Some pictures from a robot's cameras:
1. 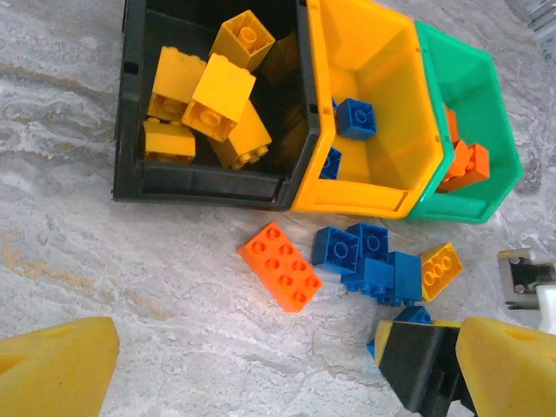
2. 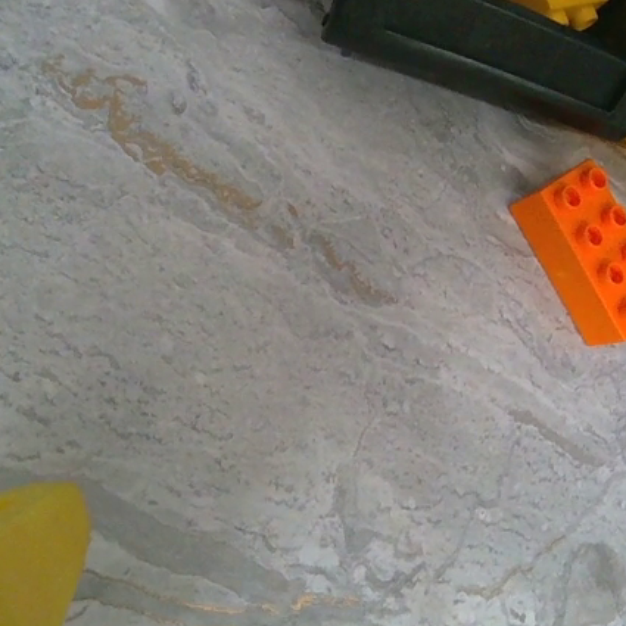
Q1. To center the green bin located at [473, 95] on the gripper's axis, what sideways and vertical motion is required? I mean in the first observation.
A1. Move 0.208 metres right and 0.023 metres up to align with the green bin located at [473, 95].

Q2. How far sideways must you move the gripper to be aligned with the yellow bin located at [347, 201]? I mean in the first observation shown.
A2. About 0.049 metres right.

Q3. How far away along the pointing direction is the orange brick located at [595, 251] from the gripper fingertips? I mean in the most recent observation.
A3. The orange brick located at [595, 251] is 0.129 metres ahead.

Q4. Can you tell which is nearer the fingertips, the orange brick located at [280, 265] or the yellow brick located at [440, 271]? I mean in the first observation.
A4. I'd say the orange brick.

